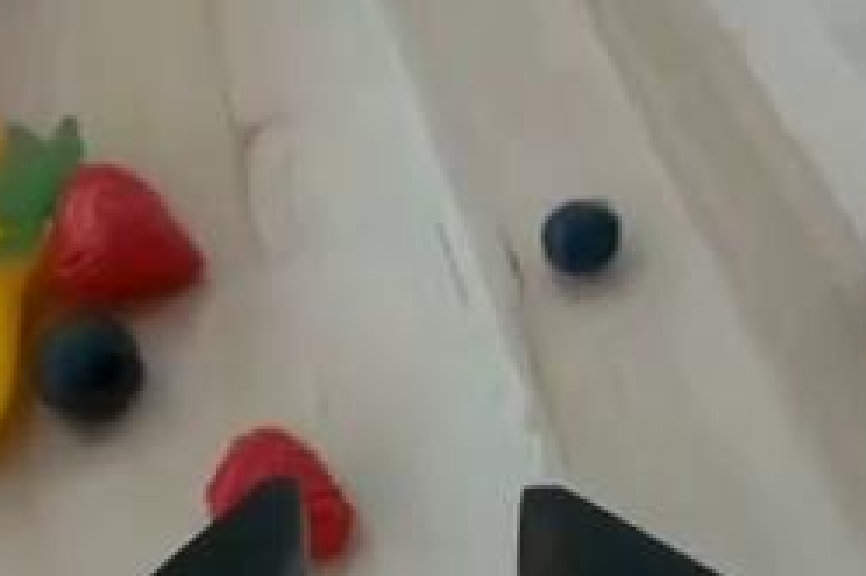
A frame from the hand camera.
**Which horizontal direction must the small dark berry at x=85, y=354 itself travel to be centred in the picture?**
Right.

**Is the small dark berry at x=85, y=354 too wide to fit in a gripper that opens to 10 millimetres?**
Yes.

